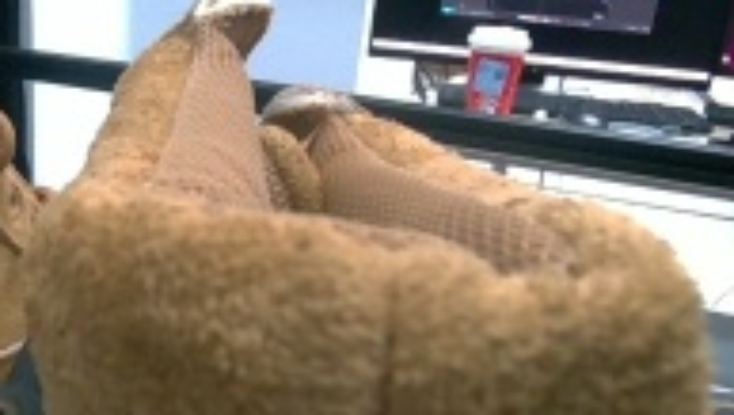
From where the camera stands, is point column 598, row 78 or point column 557, row 173 closer?
(a) point column 598, row 78
(b) point column 557, row 173
b
I want to know how far point column 93, row 28 is from point column 728, row 119.
(a) 0.2 meters
(b) 0.4 meters
(c) 0.7 meters
(d) 1.2 meters
d
distance camera point column 161, row 17
(a) 2.5 meters
(b) 3.6 meters
(c) 1.7 meters
(d) 1.1 meters
c
Report the depth value at point column 728, row 119.
(a) 1.5 meters
(b) 2.1 meters
a
How far off is point column 656, row 20 from whoever took this picture?
(a) 0.4 meters
(b) 0.8 meters
(c) 3.2 meters
(d) 1.6 meters
d
Tell me the distance from the viewpoint to point column 709, row 112.
(a) 1.0 meters
(b) 0.6 meters
(c) 1.5 meters
c
How far is point column 93, row 28 from me, looking through this camera?
(a) 1.7 meters
(b) 1.2 meters
a
